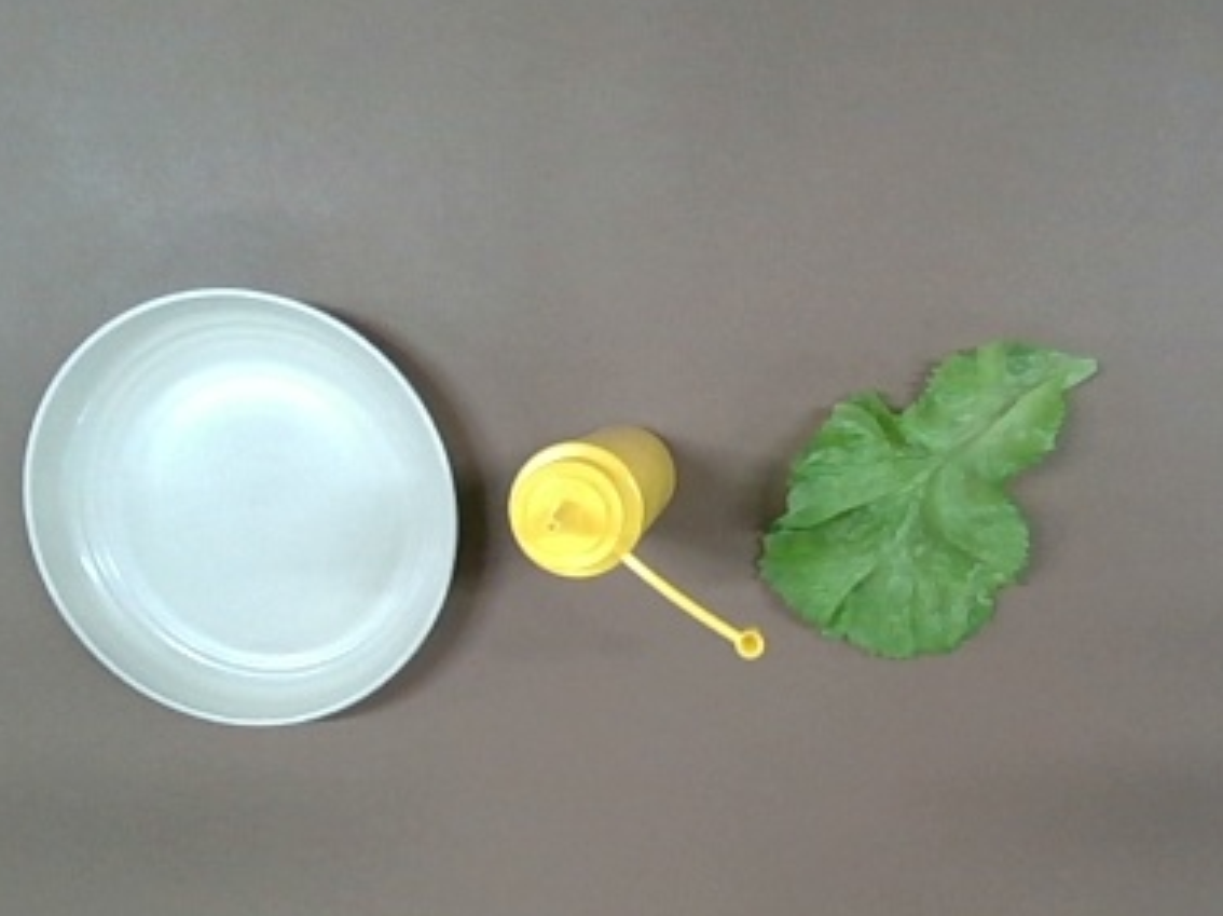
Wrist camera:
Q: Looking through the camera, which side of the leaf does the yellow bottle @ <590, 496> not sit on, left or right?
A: right
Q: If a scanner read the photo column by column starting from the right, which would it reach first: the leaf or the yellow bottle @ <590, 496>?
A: the leaf
